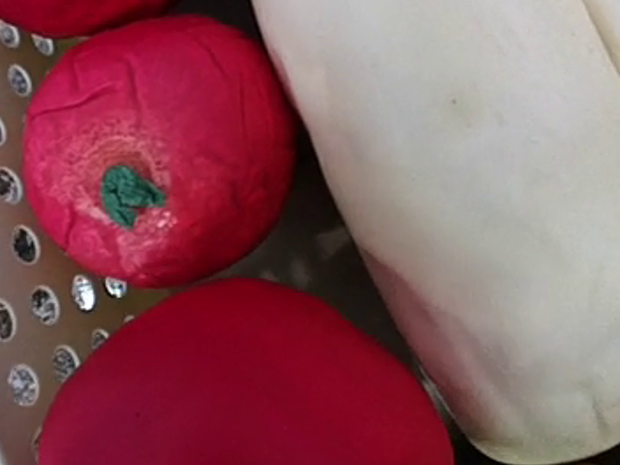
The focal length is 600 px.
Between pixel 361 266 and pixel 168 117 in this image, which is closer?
pixel 168 117

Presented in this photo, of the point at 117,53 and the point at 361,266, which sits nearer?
the point at 117,53

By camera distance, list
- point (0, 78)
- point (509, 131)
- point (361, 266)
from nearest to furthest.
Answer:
point (509, 131)
point (0, 78)
point (361, 266)

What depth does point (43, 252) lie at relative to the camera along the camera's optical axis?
134 mm

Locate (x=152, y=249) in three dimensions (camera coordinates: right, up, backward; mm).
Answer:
(-30, -3, -114)

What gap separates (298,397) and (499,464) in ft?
0.204

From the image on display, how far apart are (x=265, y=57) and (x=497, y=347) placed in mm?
74

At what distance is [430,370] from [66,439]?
0.237 feet

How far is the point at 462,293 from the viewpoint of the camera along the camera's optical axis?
0.347ft

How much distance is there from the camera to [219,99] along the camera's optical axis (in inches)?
4.43

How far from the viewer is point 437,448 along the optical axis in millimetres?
94

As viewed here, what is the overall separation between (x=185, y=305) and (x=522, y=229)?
58mm

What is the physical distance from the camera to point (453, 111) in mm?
100

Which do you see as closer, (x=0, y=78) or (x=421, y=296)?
(x=421, y=296)

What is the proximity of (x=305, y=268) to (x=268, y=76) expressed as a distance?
0.064m

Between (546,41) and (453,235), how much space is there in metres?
0.039

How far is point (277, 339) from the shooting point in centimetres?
9.3

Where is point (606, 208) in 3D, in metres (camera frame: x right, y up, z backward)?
(0.053, 0.004, -0.100)

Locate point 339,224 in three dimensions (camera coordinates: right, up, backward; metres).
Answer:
(0.008, 0.002, -0.165)

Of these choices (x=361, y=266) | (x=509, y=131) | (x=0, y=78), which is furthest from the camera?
(x=361, y=266)

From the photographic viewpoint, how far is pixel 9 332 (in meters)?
0.118

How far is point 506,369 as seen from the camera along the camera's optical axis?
108 millimetres

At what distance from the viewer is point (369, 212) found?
0.366ft
